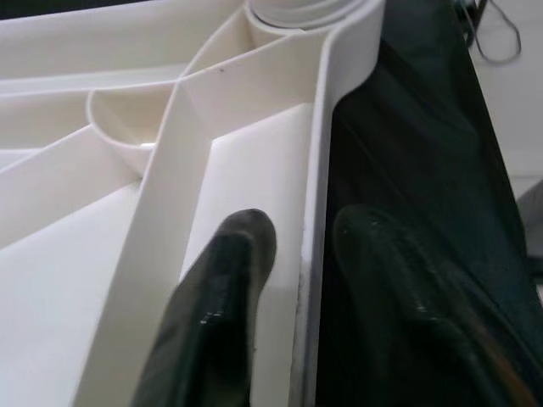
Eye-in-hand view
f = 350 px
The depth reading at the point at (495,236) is 114 mm.
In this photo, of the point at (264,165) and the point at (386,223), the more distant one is the point at (264,165).
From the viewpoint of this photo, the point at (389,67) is 161 mm away.
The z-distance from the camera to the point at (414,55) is 160 mm.
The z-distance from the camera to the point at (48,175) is 168 mm.
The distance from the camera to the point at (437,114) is 142 mm.
